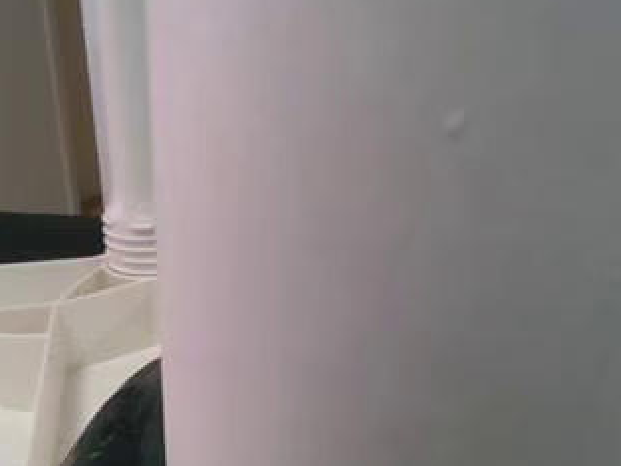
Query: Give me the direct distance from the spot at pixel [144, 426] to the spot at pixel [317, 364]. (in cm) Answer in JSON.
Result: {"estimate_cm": 2.3}
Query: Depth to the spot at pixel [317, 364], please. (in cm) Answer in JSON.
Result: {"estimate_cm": 5.3}
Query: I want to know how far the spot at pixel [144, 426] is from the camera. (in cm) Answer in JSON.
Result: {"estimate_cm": 6.9}
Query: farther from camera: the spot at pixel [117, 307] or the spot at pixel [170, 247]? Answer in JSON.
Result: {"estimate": "spot at pixel [117, 307]"}
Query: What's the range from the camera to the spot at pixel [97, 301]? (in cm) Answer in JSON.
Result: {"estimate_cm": 30.7}
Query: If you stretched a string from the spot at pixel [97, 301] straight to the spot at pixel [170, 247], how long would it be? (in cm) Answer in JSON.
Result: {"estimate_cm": 25.9}
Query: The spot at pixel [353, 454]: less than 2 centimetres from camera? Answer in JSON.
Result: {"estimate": false}
